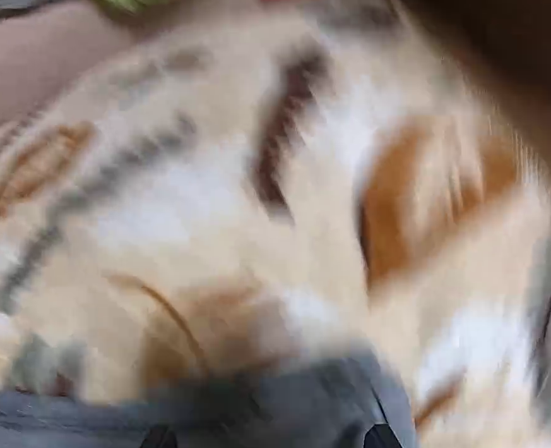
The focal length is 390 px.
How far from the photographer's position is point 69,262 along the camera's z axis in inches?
10.36

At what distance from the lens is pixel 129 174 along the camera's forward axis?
0.308 metres

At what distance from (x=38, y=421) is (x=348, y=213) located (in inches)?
9.40

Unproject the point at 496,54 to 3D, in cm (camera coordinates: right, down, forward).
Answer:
(24.8, -21.4, 37.4)

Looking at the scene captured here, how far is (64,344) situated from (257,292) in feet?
0.435

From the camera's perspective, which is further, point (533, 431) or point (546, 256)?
point (546, 256)

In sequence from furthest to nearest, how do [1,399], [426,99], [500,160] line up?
[426,99] > [500,160] > [1,399]

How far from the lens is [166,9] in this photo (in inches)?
18.08

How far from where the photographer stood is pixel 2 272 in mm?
276

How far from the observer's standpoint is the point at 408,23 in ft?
1.375

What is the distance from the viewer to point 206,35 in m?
0.473

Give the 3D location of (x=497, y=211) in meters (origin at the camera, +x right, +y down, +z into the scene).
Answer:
(0.145, -0.016, 0.232)

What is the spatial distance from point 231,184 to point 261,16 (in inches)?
12.72

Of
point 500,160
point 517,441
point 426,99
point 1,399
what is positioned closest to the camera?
point 517,441

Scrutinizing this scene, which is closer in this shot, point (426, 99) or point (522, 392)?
point (522, 392)

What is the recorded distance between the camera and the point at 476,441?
0.153 meters

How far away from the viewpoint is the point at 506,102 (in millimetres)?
313

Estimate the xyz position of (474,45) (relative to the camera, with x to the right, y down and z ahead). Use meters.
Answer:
(0.228, -0.227, 0.387)

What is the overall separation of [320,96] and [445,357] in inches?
9.49

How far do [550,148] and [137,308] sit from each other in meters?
0.342

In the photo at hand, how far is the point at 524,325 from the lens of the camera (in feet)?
0.610

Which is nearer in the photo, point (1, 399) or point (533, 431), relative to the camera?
point (533, 431)

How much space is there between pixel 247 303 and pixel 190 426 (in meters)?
0.075
